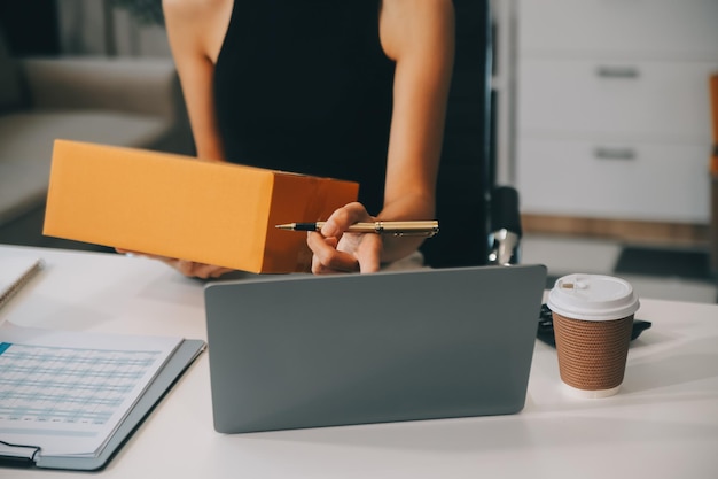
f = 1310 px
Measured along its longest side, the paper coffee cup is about 0.12m.
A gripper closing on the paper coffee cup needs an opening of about 0.07m.
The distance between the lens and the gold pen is 1.34m.
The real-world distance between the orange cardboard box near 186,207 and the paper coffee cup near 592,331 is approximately 0.43m.
